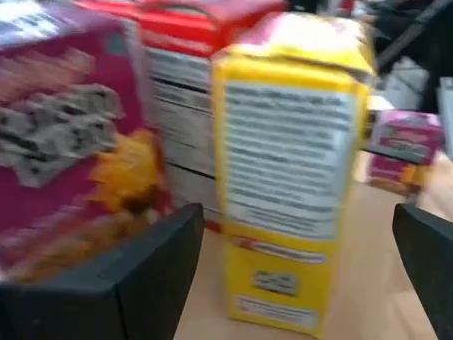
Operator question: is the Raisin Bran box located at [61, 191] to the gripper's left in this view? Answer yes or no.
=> yes
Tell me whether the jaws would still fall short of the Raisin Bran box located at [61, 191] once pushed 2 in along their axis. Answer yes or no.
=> no
